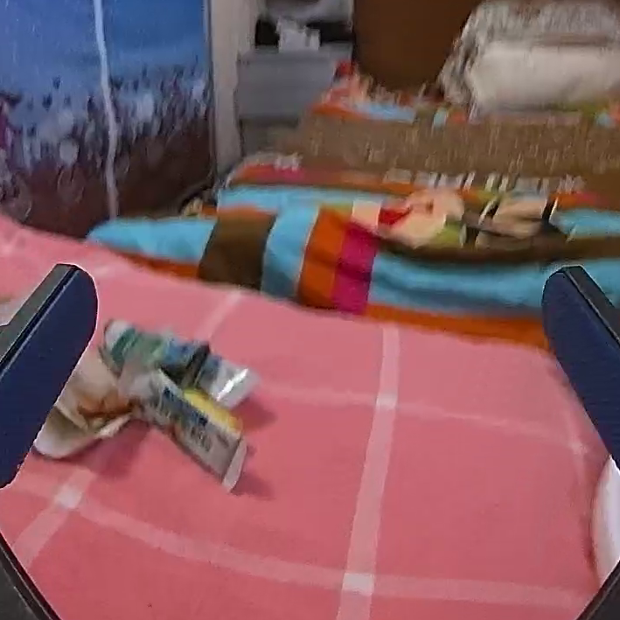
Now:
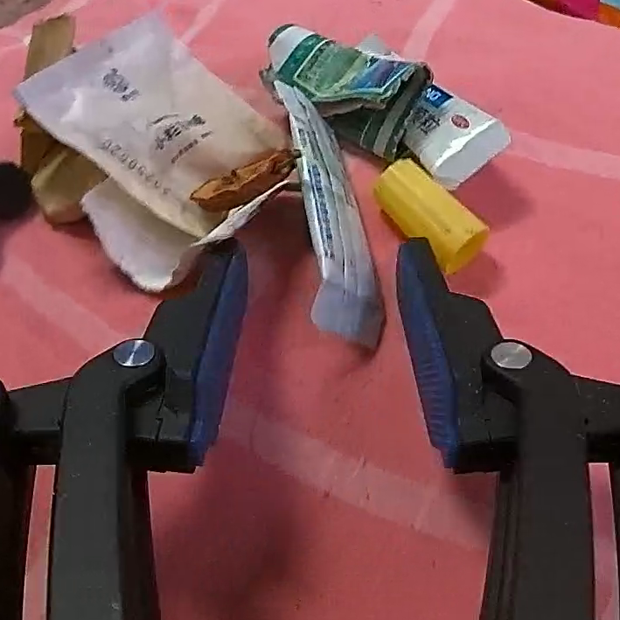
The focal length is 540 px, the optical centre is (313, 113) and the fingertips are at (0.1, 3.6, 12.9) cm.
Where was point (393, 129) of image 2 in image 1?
[189, 382]
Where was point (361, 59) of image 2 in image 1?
[167, 341]
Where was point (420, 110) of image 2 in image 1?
[205, 371]
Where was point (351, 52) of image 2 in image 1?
[160, 337]
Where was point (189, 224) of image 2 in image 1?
[77, 421]
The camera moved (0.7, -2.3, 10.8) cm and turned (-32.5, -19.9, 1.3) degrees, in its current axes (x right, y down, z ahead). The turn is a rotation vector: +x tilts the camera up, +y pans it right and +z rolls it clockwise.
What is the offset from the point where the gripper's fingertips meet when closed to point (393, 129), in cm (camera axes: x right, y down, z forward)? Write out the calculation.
Same point in image 1: (189, 382)
Lens distortion: too large to triangulate
Estimated depth ≈ 14.5 cm
Right of the camera = (x − centre x) × depth / focal length = (393 − 313) × 14.5 / 540 = 2.1 cm
Down from the camera = (y − centre y) × depth / focal length = (129 − 113) × 14.5 / 540 = 0.4 cm
From the fingertips = (right, down, depth) − fingertips = (2.1, 0.4, 14.5) − (0.1, 3.6, 12.9) = (2.0, -3.2, 1.6) cm
Is that point where the fingertips would close? no
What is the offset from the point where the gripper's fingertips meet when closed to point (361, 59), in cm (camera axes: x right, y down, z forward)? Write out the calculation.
Same point in image 1: (167, 341)
Lens distortion: too large to triangulate
Estimated depth ≈ 16.4 cm
Right of the camera = (x − centre x) × depth / focal length = (361 − 313) × 16.4 / 540 = 1.5 cm
Down from the camera = (y − centre y) × depth / focal length = (59 − 113) × 16.4 / 540 = -1.6 cm
From the fingertips = (right, down, depth) − fingertips = (1.5, -1.6, 16.4) − (0.1, 3.6, 12.9) = (1.4, -5.2, 3.5) cm
Is that point where the fingertips would close? no
